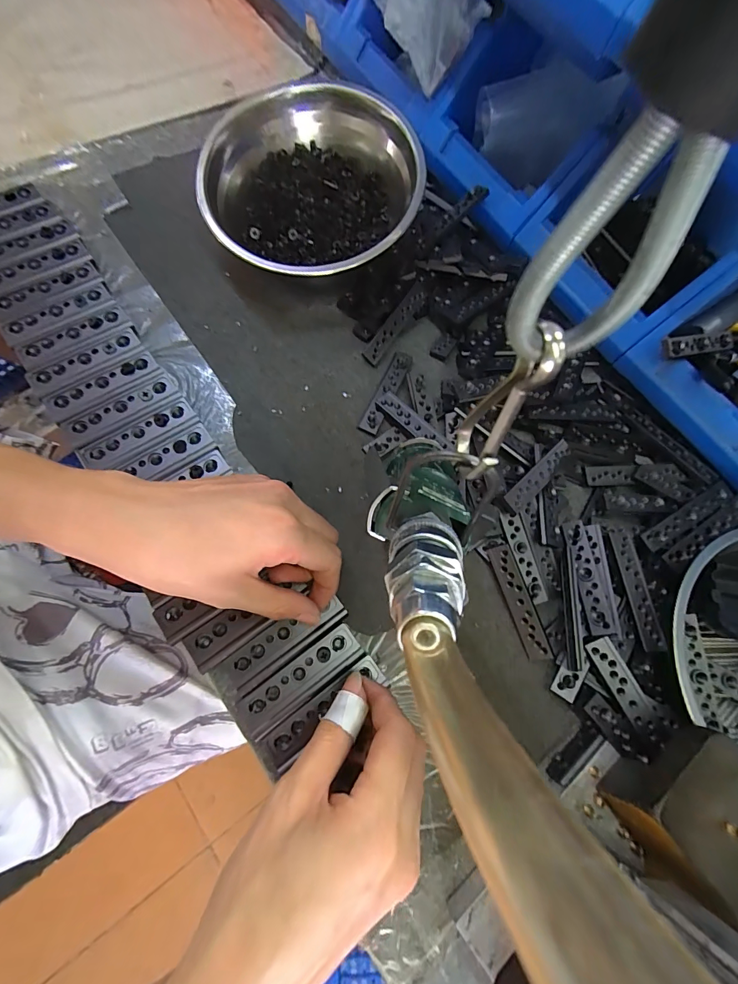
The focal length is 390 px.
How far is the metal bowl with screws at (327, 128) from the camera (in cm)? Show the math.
Edges: (195, 178), (425, 178)
Physical size ≈ 21.2 cm
Size in the image = 425 - 195 = 230 px
Distance = focal length * physical size / size in the image = 390 * 21.2 / 230 = 35.9 cm
